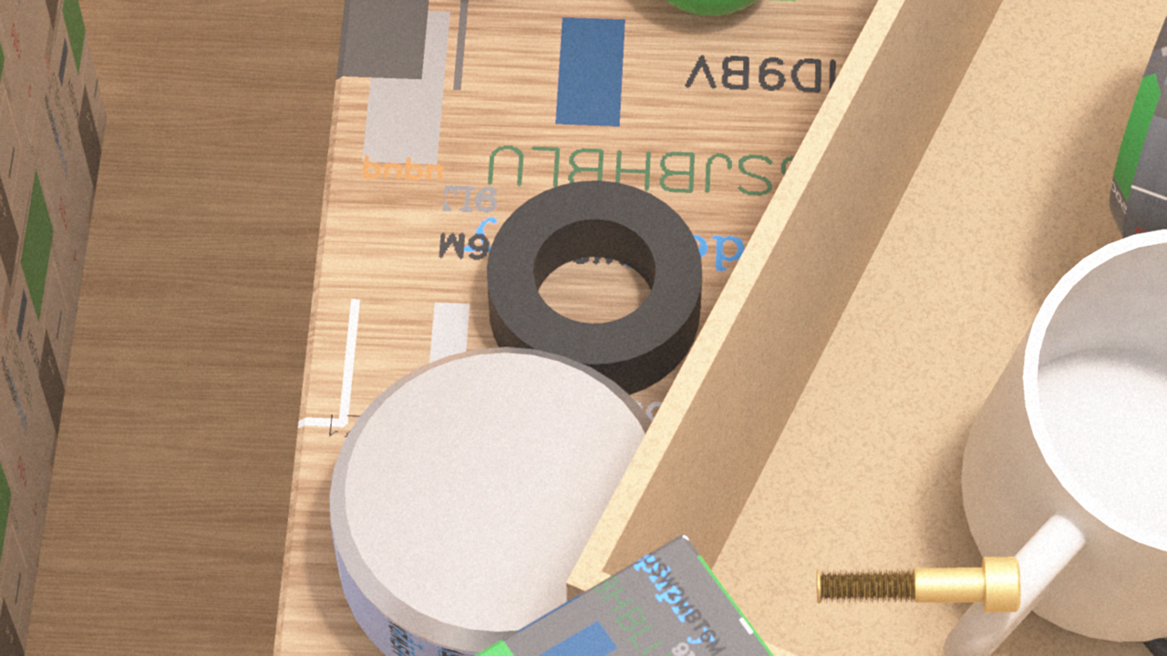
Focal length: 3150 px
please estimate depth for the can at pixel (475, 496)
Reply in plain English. Measured from the camera, the can at pixel (475, 496) is 77.0 centimeters away.
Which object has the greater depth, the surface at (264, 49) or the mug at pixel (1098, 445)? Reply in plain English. Measured from the camera, the farther of the surface at (264, 49) and the mug at pixel (1098, 445) is the surface at (264, 49).
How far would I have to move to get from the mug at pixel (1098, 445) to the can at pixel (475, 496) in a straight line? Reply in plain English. The distance from the mug at pixel (1098, 445) to the can at pixel (475, 496) is 15.8 centimeters.
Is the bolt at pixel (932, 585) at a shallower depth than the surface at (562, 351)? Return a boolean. true
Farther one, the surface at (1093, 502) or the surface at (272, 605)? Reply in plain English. Between the surface at (272, 605) and the surface at (1093, 502), the one that lies farther from the camera is the surface at (272, 605).
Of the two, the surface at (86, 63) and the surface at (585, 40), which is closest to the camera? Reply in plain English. Comparing how far the surface at (86, 63) and the surface at (585, 40) are from the camera, the nearer is the surface at (585, 40).
